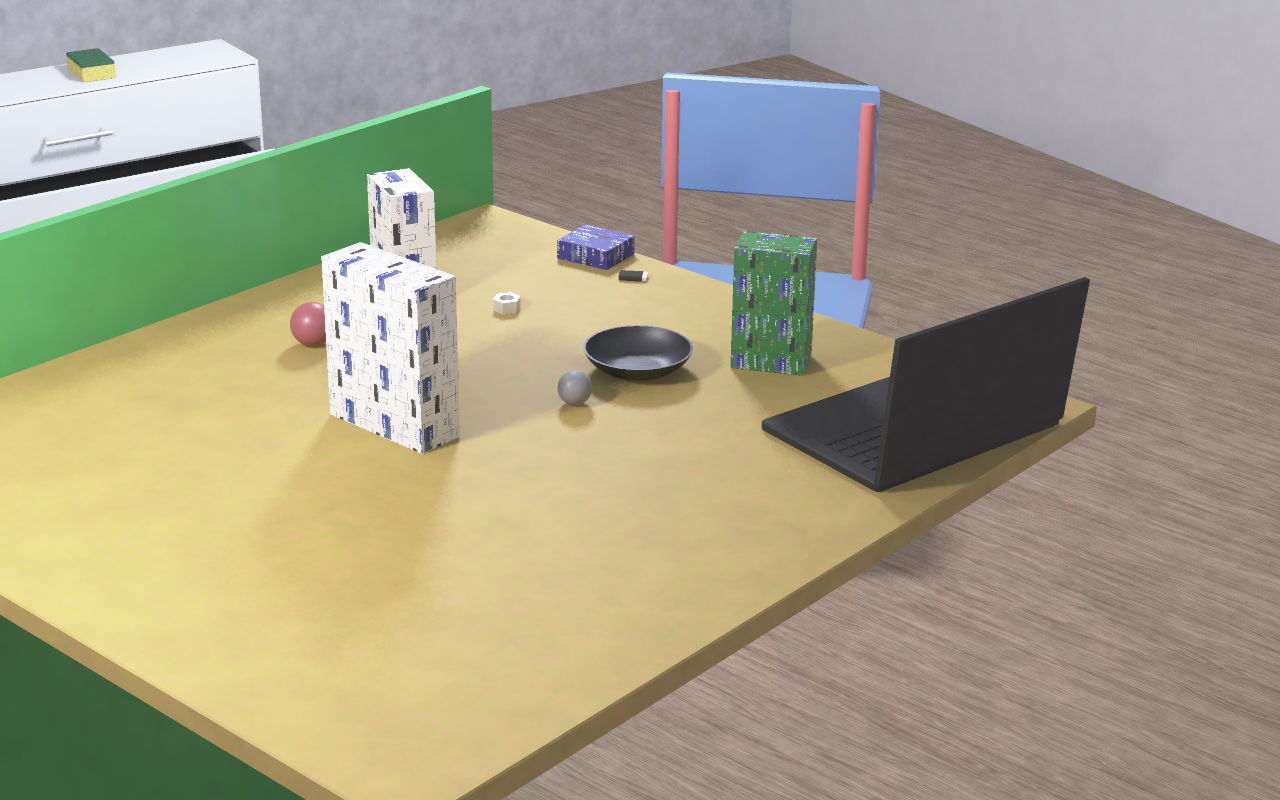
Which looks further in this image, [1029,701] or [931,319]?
[931,319]

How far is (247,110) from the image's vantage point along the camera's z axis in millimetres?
4434

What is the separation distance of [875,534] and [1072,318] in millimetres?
382

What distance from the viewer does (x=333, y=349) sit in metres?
2.54

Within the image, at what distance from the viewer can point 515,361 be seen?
272.7 centimetres

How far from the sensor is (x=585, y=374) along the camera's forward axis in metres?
2.60

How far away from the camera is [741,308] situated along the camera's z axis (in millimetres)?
2677

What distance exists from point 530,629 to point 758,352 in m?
0.67

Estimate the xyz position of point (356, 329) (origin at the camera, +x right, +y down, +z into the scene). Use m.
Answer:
(-0.328, -0.081, 2.495)

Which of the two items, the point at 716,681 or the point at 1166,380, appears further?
the point at 1166,380

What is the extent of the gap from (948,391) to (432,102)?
1042mm

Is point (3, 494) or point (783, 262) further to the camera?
point (783, 262)

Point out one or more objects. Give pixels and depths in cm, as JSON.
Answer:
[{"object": "nut", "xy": [506, 303], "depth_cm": 285.6}]

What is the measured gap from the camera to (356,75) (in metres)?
6.40

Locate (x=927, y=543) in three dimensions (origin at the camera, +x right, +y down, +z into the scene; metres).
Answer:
(0.567, 0.283, 4.257)

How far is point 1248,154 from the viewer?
577.2 centimetres

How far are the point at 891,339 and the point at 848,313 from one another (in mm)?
1325

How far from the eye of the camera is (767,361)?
2700mm
